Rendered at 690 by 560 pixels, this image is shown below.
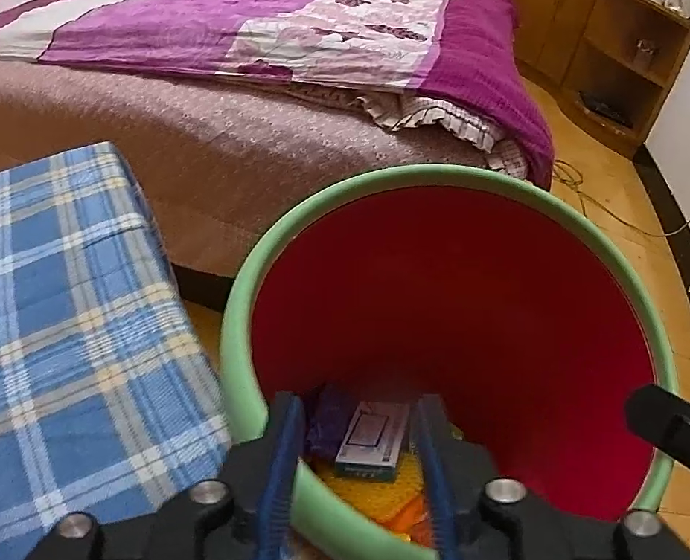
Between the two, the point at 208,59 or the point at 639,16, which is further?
the point at 639,16

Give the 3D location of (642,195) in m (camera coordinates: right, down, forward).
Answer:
(1.291, -0.375, 1.666)

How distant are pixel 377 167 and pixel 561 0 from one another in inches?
91.76

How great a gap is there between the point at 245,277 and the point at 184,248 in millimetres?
543

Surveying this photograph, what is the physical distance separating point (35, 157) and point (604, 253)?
2.893ft

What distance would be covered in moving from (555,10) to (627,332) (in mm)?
2590

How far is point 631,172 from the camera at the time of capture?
5.923 ft

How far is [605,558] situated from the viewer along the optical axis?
0.060 meters

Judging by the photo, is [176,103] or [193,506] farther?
[176,103]

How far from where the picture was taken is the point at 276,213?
624 millimetres

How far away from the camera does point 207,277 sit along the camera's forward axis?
0.727 metres

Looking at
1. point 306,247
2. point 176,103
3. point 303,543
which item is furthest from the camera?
point 176,103

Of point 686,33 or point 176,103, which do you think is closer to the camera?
point 176,103

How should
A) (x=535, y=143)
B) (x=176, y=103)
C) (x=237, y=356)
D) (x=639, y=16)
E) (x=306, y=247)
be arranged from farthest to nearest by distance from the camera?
(x=639, y=16) > (x=176, y=103) > (x=535, y=143) > (x=306, y=247) > (x=237, y=356)

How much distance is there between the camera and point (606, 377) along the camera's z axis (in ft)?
0.831

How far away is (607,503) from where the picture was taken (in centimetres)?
18.5

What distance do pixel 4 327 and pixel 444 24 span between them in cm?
97.4

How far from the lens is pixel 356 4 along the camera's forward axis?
0.913m

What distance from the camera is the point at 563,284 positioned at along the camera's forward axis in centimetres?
28.2

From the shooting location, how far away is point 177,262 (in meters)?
0.723

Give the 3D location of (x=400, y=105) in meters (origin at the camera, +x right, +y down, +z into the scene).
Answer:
(0.072, -0.230, 0.570)

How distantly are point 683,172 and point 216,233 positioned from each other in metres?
1.772

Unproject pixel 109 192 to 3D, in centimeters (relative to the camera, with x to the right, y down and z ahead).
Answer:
(-15.9, -5.9, 27.6)
